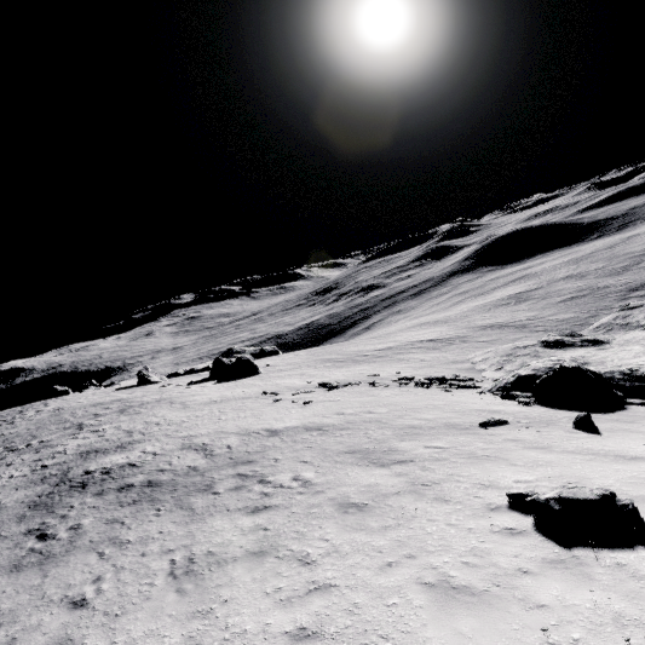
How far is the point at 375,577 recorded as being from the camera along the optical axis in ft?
22.0

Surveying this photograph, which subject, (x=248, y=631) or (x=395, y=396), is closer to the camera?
(x=248, y=631)

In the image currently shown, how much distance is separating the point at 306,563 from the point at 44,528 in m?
10.8

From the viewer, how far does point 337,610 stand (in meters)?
6.07

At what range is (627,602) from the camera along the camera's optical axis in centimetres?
500

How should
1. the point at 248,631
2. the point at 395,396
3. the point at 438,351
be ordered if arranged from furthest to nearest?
the point at 438,351, the point at 395,396, the point at 248,631

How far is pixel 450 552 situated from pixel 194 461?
469 inches

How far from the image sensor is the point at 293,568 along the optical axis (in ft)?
25.3

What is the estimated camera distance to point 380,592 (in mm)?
6271

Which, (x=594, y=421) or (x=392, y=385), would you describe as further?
(x=392, y=385)

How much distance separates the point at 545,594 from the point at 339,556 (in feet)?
12.2

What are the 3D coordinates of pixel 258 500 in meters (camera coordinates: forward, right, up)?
(11.25, -1.91, -5.29)

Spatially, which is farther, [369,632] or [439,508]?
[439,508]

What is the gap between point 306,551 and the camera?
818cm

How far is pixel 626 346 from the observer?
29.8 metres

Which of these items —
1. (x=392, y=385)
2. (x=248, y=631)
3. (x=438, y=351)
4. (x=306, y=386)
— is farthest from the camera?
(x=438, y=351)

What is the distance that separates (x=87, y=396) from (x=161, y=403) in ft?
69.8

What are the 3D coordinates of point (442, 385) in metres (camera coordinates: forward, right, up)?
(28.39, 8.58, -4.66)

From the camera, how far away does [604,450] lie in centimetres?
1058

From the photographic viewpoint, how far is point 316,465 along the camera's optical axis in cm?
1311

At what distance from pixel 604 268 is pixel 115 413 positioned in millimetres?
80828

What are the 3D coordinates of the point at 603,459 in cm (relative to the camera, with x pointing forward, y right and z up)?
(990, 692, -343)

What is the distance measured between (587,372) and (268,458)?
51.1 ft
